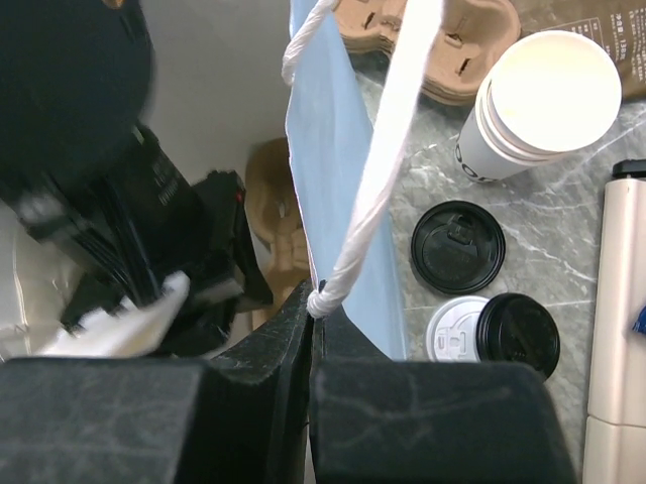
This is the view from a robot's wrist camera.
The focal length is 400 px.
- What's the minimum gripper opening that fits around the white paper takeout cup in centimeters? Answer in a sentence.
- The real-world width of the white paper takeout cup is close to 8.5 centimetres.
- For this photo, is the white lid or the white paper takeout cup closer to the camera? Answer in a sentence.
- Of the two, the white lid and the white paper takeout cup, the one nearest the camera is the white paper takeout cup.
